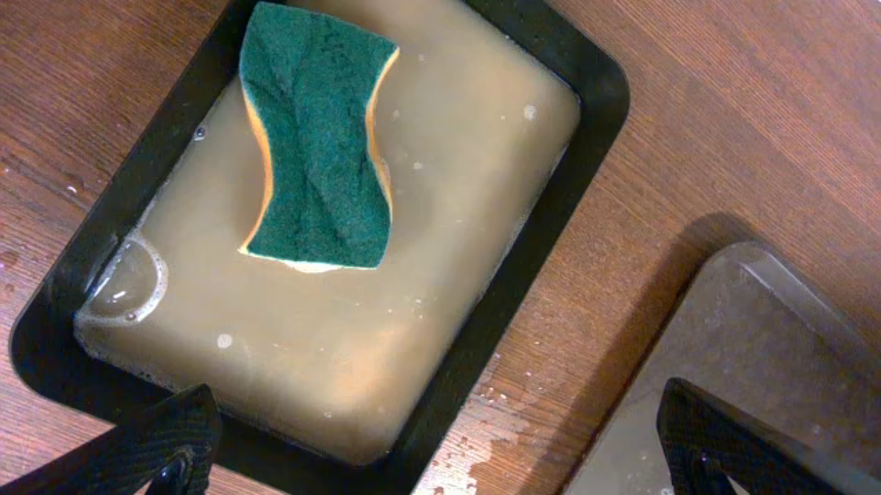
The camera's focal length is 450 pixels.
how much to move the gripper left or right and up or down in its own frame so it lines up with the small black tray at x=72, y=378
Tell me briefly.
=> You'd move 15.9 cm to the left and 6.3 cm down.
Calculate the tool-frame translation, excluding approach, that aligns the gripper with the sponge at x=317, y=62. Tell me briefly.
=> You'd move 5.5 cm to the left and 5.9 cm up.
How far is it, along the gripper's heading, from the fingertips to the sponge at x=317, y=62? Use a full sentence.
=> The fingertips would draw even with the sponge at x=317, y=62 after a forward move of 14.4 cm.
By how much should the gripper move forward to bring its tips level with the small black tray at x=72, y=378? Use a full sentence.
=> Measured along the approach axis, the fingertips are short of the small black tray at x=72, y=378 by 7.6 cm.
